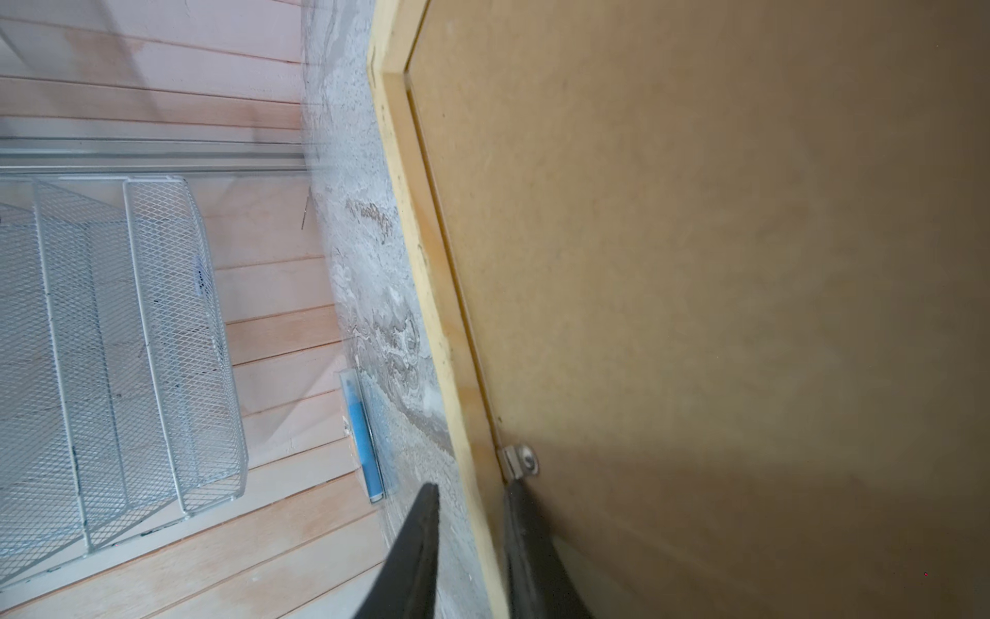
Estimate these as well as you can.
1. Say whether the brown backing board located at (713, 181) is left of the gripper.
nope
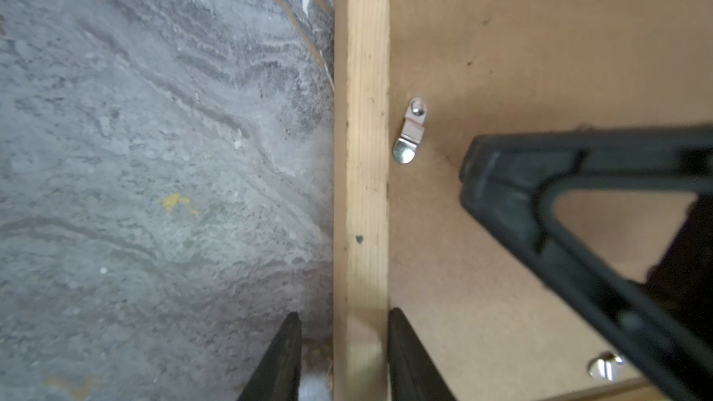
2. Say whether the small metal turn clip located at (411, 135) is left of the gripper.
nope
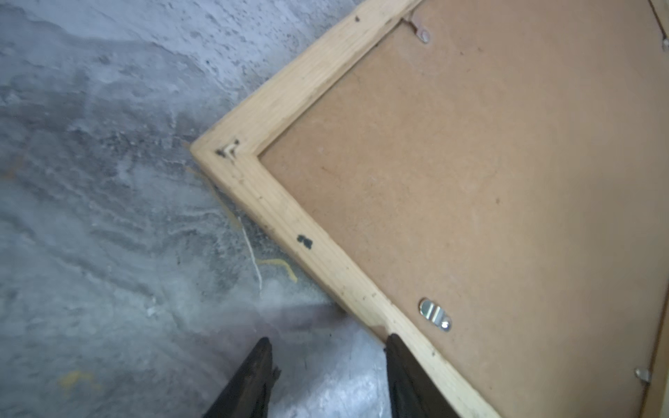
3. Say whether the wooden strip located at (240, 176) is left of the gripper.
yep
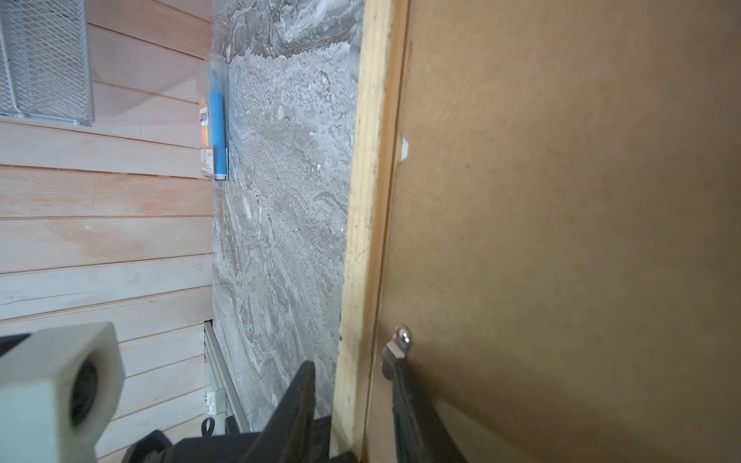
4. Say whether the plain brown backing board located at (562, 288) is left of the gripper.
nope
